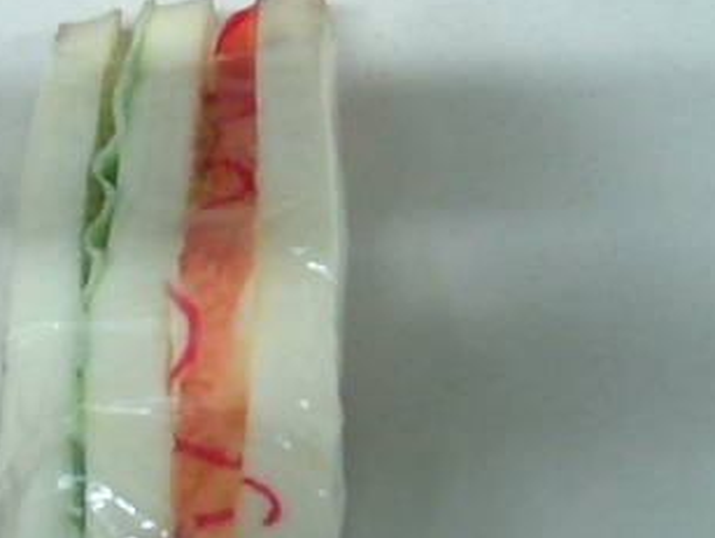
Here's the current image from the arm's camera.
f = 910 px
**Question:** What's the camera depth reading for the point at x=383, y=506?
**Answer:** about 214 mm

**Question:** how far away is the sandwich located at x=180, y=387 from the point at x=140, y=154
**Answer:** about 40 mm

**Question:** The sandwich located at x=180, y=387 is how far from the camera?
**Answer:** about 115 mm

**Question:** How far is the point at x=168, y=122 from where the picture was taken?
**Answer:** about 139 mm

**Question:** From this vantage point, how far off is the point at x=513, y=527?
**Answer:** about 220 mm

**Question:** Does the point at x=140, y=154 appear closer to the camera than the point at x=697, y=373 in this picture? Reply YES or NO.
**Answer:** YES

**Question:** How far is the point at x=418, y=231 from where the picture was taken?
**Answer:** about 194 mm

**Question:** Please report the distance between the lens and the point at x=157, y=266.
**Answer:** about 122 mm

